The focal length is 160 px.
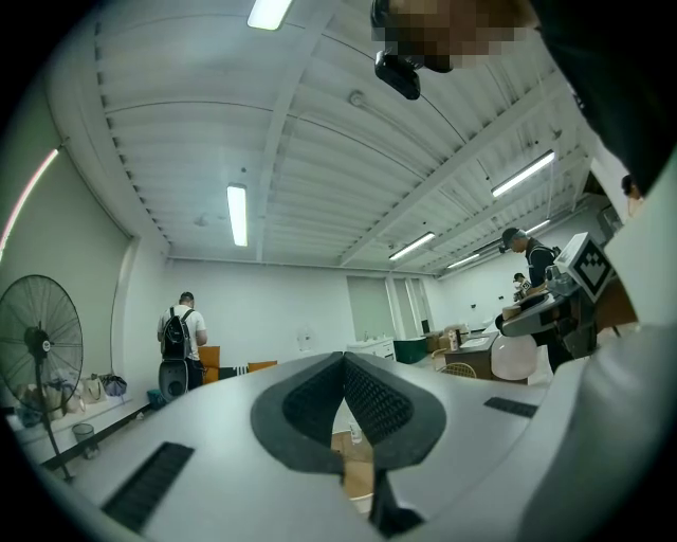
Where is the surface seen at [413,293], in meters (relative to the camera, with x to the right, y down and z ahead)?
(2.459, 0.728, 5.263)

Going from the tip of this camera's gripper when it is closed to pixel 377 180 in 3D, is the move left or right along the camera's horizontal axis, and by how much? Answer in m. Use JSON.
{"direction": "right", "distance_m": 0.443}

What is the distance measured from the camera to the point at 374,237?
2852mm

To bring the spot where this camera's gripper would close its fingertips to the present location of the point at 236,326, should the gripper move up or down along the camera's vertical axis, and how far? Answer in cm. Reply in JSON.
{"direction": "down", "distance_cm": 96.3}

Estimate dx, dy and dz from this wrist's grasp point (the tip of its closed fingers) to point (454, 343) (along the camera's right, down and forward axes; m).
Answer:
(1.201, 0.711, 1.328)

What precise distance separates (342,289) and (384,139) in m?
3.262

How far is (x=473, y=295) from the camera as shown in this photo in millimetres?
4838

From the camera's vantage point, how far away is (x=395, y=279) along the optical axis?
5.207 m

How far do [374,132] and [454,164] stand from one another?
1075 millimetres

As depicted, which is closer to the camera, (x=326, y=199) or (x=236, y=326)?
(x=326, y=199)

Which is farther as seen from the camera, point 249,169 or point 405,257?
point 405,257

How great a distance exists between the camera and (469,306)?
4.925 metres

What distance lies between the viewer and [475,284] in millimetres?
4810

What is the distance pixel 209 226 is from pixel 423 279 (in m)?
6.377

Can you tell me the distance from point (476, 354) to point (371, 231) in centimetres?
244.9

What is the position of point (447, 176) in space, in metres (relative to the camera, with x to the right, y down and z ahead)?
(1.322, -1.211, 1.607)

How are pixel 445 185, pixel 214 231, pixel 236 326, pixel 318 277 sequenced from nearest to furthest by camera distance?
pixel 445 185, pixel 214 231, pixel 236 326, pixel 318 277

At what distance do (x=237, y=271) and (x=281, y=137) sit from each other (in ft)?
8.916

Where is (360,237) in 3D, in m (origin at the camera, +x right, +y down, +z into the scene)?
(0.369, -0.724, 3.224)

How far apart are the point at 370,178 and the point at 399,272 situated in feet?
13.250

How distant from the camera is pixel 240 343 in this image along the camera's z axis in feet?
8.356

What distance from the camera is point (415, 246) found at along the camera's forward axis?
10.006ft

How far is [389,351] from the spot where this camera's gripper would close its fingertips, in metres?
3.958

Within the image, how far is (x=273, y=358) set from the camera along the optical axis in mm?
2726

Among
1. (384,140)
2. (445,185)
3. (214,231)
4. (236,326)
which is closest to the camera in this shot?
(384,140)

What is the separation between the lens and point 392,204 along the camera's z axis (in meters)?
2.362

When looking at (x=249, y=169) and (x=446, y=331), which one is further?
(x=446, y=331)
